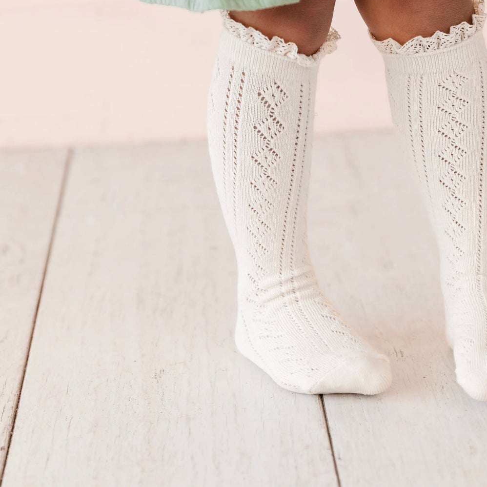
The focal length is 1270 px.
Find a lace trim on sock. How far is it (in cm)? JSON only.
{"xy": [278, 42], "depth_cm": 87.8}
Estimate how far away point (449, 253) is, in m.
0.95
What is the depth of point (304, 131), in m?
0.92
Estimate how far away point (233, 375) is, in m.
0.97
